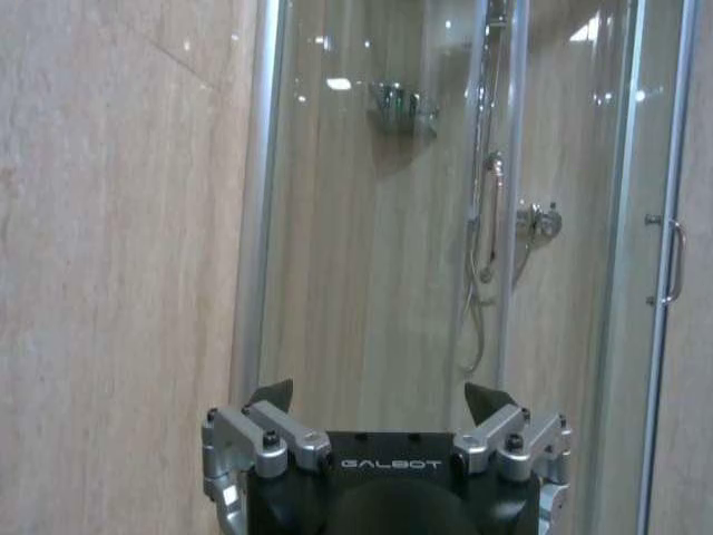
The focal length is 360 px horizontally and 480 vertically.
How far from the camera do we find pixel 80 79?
37.9cm

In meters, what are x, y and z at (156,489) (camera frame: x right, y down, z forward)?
(-0.296, 0.240, 0.525)

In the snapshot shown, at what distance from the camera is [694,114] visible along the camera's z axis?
1138 mm

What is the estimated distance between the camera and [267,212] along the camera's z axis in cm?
67.7

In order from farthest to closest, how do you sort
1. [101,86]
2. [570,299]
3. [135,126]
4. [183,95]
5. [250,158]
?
1. [570,299]
2. [250,158]
3. [183,95]
4. [135,126]
5. [101,86]

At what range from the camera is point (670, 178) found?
0.831 meters

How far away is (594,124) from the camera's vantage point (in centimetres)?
122.6

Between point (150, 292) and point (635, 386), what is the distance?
98.7 centimetres

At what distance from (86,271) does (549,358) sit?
1278 mm

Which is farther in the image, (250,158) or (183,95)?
(250,158)

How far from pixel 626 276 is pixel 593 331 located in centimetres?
40.8

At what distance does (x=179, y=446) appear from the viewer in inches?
22.10

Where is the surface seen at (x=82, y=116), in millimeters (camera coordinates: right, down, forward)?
(-292, -120, 383)

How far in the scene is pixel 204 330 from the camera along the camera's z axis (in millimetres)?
592

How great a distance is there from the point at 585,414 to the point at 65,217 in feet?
4.552

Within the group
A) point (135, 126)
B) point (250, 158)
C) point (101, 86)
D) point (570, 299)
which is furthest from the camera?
point (570, 299)

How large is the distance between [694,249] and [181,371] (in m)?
1.448

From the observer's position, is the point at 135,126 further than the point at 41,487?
Yes

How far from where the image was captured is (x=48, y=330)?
370mm

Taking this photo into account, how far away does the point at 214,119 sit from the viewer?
22.35 inches

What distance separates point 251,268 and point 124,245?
244 millimetres

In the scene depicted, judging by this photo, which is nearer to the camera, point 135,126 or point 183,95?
point 135,126

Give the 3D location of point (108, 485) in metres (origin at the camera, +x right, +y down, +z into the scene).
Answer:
(-0.314, 0.203, 0.452)
